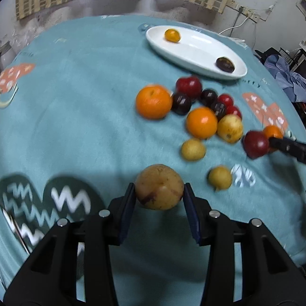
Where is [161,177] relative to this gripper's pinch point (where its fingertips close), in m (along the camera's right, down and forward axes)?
(0.001, -0.013, -0.023)

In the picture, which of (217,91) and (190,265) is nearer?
(190,265)

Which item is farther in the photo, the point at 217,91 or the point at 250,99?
the point at 250,99

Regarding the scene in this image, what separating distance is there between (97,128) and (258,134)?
0.681ft

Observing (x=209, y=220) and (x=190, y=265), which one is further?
(x=190, y=265)

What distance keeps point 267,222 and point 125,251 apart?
189 mm

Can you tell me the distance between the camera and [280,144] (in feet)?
0.49

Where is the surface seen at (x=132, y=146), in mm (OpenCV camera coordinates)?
(-22, -7, 158)

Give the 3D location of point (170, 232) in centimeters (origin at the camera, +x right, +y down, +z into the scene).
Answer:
(1.6, 7.8, 12.6)

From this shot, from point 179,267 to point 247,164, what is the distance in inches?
6.38

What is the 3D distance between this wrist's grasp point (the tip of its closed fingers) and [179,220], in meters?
0.04

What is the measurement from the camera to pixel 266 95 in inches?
10.39

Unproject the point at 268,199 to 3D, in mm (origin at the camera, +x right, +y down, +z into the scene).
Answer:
(171, 70, 156)

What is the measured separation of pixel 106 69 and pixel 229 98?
20.7 cm

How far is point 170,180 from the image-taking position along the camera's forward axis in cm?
10.8

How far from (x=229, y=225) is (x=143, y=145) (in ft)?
0.39

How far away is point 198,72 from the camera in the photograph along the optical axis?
0.744 feet

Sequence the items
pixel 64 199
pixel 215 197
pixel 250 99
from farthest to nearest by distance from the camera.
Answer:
1. pixel 250 99
2. pixel 215 197
3. pixel 64 199

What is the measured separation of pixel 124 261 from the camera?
106 millimetres

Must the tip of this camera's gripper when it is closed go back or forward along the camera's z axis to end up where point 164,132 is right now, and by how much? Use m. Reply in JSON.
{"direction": "forward", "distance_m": 0.041}

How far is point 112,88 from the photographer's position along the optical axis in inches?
7.41

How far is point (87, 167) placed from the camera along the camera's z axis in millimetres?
139

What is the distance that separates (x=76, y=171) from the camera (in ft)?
0.44

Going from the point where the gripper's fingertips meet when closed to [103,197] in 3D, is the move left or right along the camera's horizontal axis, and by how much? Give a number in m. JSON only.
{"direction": "left", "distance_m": 0.053}

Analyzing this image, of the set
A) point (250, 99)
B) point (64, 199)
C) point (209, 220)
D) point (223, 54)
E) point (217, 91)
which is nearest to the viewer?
point (209, 220)

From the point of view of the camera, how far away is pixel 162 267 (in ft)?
0.35

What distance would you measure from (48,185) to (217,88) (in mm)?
291
